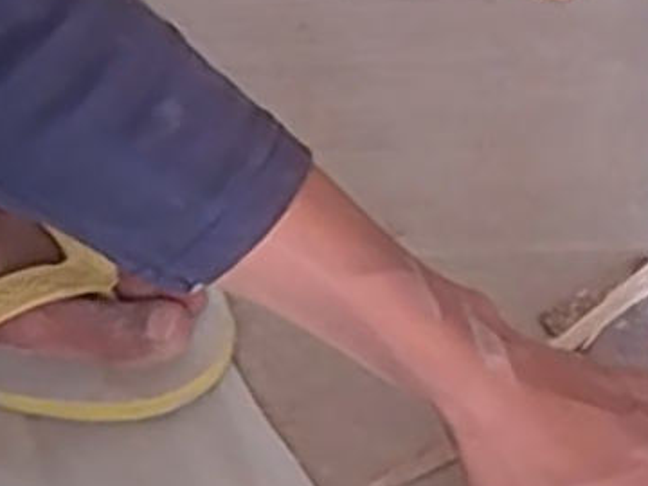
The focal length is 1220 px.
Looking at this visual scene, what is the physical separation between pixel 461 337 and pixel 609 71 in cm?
23.5

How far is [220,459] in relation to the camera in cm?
48.8

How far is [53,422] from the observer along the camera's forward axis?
50.2cm

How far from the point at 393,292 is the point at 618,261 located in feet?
0.59

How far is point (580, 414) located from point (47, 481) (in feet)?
0.70

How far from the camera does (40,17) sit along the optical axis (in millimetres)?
333

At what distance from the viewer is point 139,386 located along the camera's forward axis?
49.1 centimetres

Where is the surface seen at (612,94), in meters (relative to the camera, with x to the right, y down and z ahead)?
(0.135, -0.070, 0.565)

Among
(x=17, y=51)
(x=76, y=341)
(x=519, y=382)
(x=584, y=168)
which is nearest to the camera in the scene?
(x=17, y=51)

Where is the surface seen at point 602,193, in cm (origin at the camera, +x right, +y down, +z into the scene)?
(12.5, -2.2, 54.1)

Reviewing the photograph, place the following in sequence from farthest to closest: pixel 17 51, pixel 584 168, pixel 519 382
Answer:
pixel 584 168 → pixel 519 382 → pixel 17 51

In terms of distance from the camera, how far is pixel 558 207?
54.2 cm

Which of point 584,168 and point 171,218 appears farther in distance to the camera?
point 584,168

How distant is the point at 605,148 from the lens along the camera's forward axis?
552 mm

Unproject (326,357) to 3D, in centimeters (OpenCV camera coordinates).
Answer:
(0.1, 4.7, 50.4)

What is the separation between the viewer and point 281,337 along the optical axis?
50.8 cm

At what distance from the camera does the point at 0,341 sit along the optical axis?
49.0 centimetres

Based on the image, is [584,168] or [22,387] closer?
[22,387]

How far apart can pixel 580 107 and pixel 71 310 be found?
251 mm

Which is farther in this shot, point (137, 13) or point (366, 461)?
point (366, 461)

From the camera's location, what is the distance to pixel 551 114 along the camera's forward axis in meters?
0.57

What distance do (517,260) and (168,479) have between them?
176 mm

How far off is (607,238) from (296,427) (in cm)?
16.1
